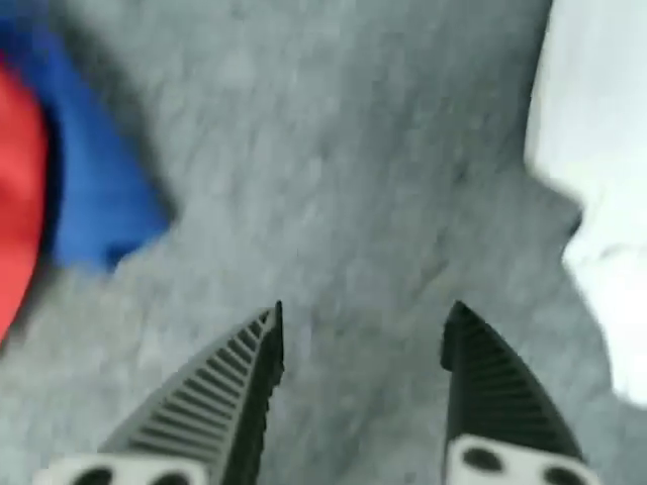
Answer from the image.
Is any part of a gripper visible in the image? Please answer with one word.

Yes

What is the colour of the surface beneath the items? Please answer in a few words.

Mottled grey

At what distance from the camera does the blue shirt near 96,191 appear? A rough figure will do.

roughly 157mm

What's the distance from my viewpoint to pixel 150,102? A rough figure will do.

roughly 172mm

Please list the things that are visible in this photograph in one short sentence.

A gripper with two ribbed fingers, red, blue and white items that resemble fabric, and a grey surface are visible.

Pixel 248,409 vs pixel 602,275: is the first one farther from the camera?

no

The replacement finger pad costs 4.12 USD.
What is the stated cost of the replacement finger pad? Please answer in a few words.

4.12 USD

